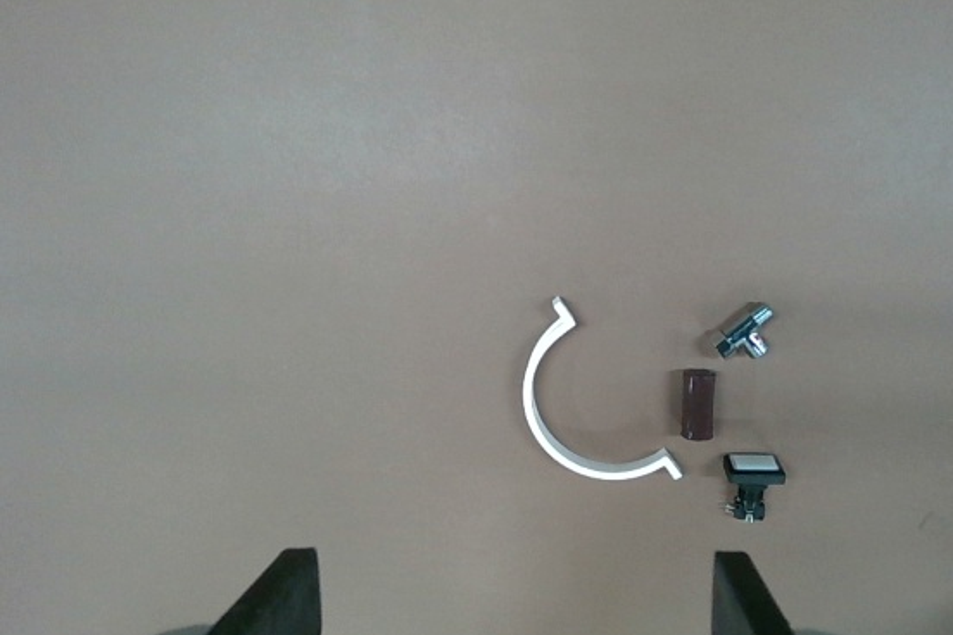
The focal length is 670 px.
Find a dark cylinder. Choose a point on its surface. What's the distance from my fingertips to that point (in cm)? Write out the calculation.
Where the fingertips would meet: at (516, 589), depth ≈ 16.4 cm
Dark cylinder: at (696, 380), depth ≈ 59.6 cm
Ahead = object depth − fingertip depth = 59.6 − 16.4 = 43.2 cm
Right of the fingertips ≈ 13.4 cm
Down from the fingertips ≈ -2.4 cm
Distance = √(ahead² + right² + down²) = √(43.2² + 13.4² + (-2.4)²) = 45.3 cm
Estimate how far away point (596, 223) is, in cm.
59.5
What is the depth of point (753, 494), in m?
0.62
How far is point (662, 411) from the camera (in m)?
0.63
